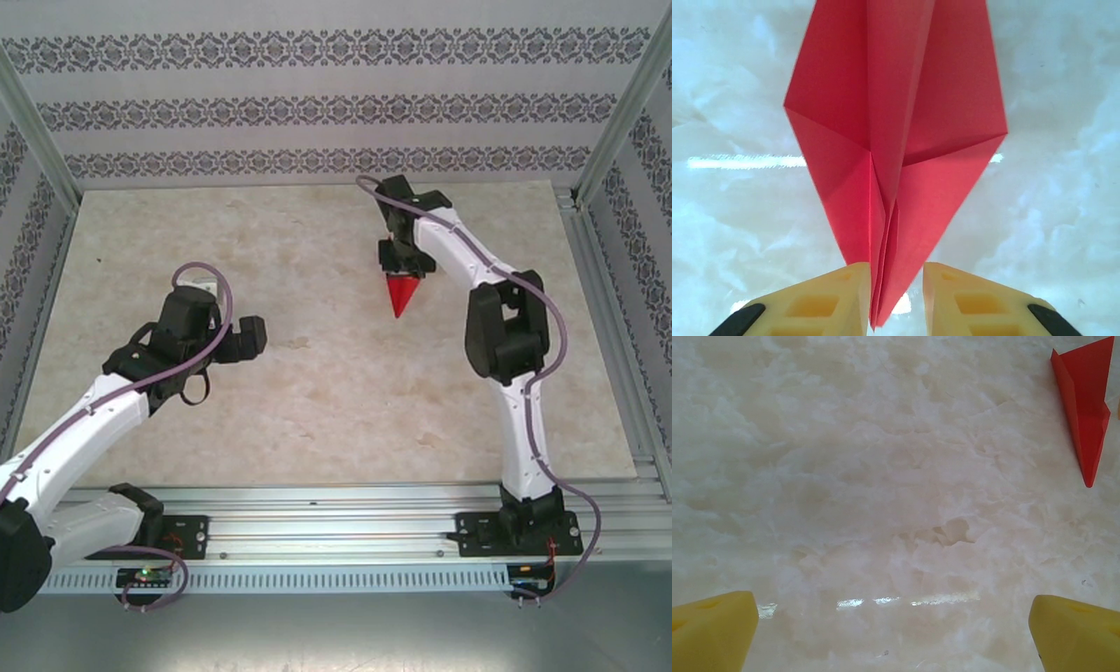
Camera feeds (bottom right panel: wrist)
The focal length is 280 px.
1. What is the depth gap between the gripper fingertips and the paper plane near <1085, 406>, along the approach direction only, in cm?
31.0cm
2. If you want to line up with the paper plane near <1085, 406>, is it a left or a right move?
right
